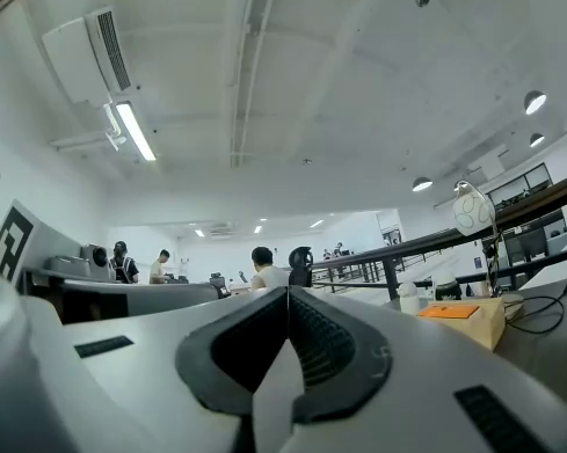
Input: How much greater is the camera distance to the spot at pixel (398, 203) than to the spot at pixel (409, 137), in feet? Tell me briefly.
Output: 4.1 ft, approximately.
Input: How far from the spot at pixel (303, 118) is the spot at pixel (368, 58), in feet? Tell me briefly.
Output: 5.0 ft
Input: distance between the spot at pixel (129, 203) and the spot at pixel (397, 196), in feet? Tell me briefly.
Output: roughly 23.9 ft
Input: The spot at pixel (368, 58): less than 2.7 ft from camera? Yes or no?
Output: no
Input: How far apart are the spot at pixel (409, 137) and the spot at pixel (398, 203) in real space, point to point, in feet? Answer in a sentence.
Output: It's about 6.6 ft.
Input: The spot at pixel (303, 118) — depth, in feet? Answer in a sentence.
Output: I'd estimate 9.5 ft.
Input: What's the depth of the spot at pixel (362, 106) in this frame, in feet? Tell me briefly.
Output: Roughly 8.8 ft from the viewpoint.
